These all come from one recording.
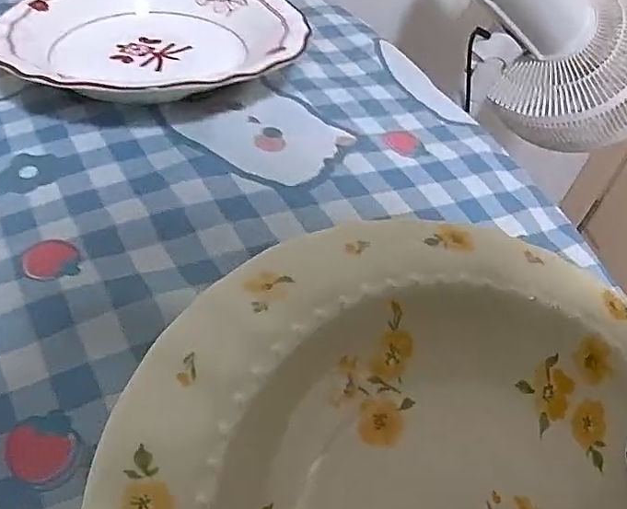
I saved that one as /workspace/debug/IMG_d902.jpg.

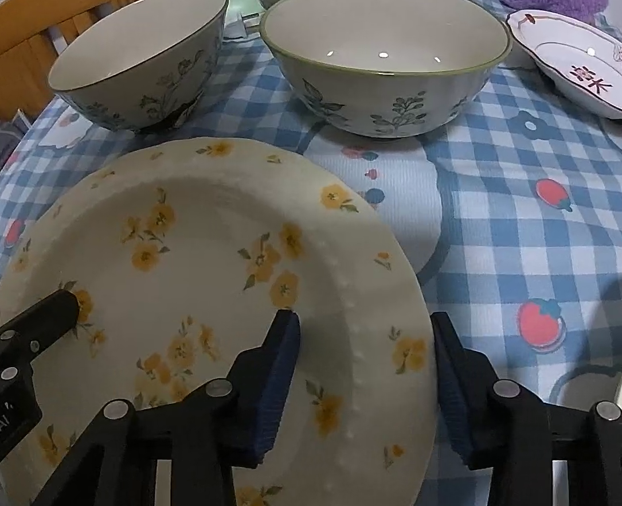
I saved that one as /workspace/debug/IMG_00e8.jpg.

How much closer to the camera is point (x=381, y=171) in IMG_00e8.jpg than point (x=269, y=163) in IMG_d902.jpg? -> 8.7 centimeters
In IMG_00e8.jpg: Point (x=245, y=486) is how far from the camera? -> 10.3 centimeters
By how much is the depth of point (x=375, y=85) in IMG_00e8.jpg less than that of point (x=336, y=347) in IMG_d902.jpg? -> 2.6 centimeters
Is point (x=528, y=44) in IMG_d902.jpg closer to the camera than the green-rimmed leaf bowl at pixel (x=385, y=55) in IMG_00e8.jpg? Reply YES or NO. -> NO
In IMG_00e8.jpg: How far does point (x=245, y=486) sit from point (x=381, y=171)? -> 15.7 centimeters
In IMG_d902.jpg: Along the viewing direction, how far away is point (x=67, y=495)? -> 14.2 centimeters
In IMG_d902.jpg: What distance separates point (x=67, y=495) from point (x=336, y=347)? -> 9.0 centimeters
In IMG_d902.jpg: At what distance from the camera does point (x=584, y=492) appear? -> 15.5 centimeters
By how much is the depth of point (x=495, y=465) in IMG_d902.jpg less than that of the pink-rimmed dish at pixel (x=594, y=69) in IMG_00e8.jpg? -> 6.1 centimeters
